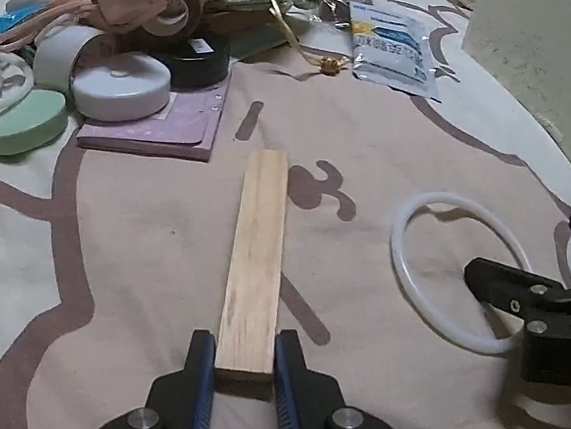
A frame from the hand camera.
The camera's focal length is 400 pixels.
Input: If the pale wooden strip stays put and the purple notebook is nudged so they separate, which way is the purple notebook nudged, left or right, as the camera sees it?
Output: left
Input: Which border of the frame, left or right, lies nearest the white round case at 119,89?
Output: left
Input: If the picture were rotated 90 degrees clockwise, would the purple notebook appear above or below the pale wooden strip?
Output: above
Input: Would a small pan to the right move the white round case at 119,89 closer to the edge of the picture?
Output: yes
Input: Turn the image a quarter turn anticlockwise: which of the pale wooden strip or the purple notebook is then nearer the left-hand edge?
Output: the purple notebook
